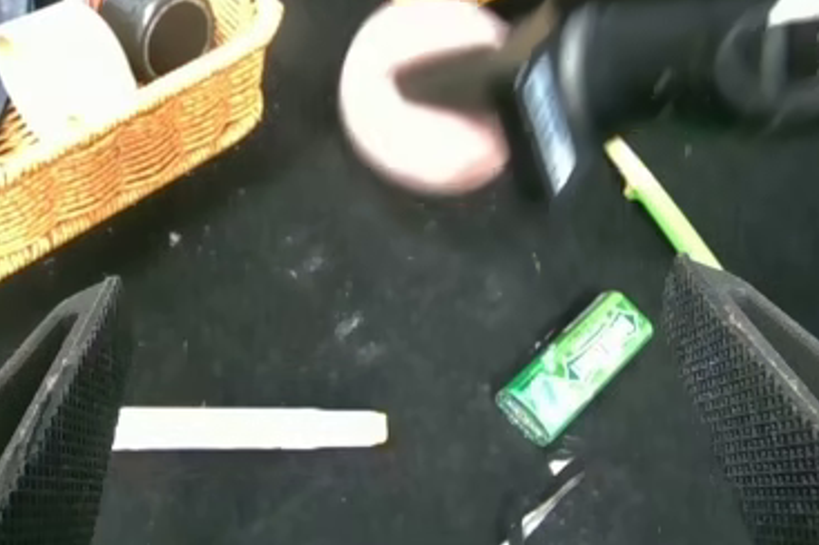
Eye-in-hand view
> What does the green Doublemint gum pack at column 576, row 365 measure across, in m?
Something like 0.030 m.
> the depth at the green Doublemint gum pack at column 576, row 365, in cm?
It's 32.7 cm away.
